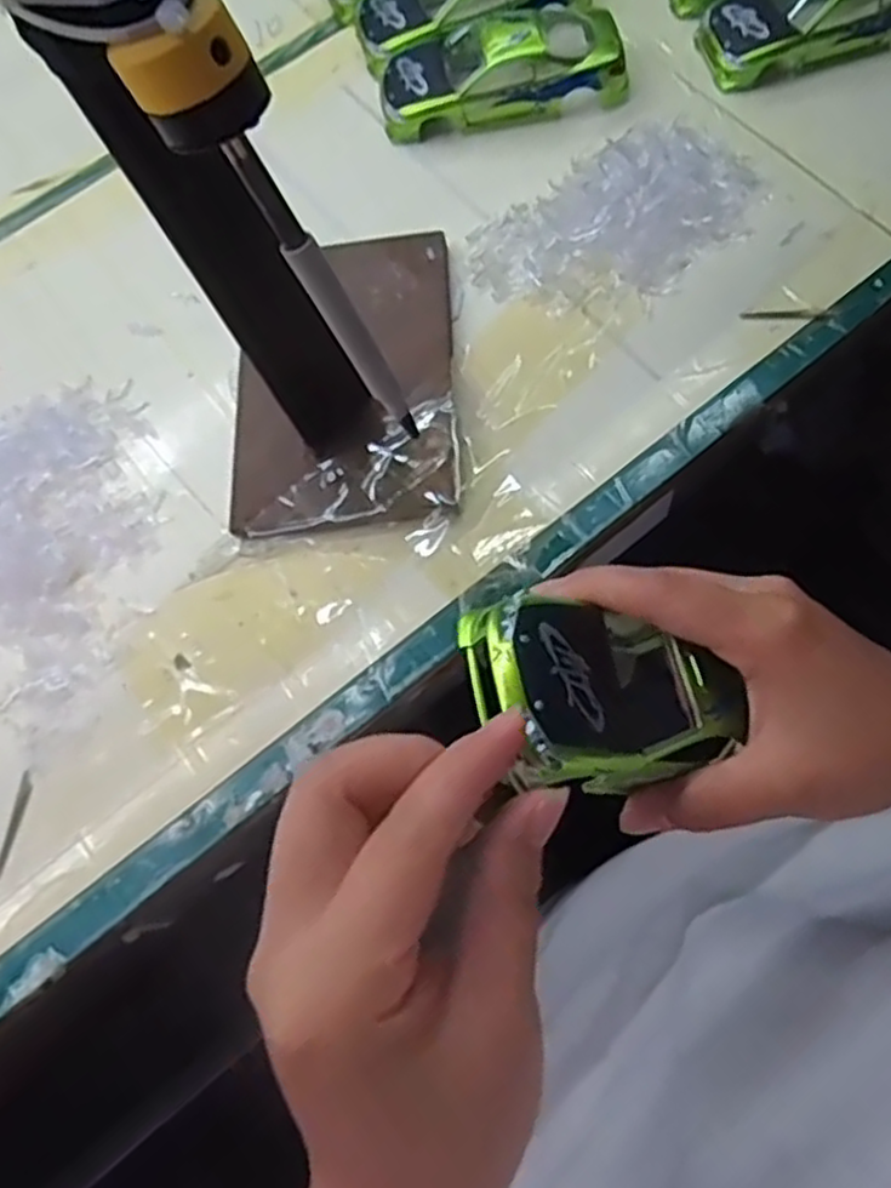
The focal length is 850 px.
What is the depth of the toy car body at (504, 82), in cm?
44.5
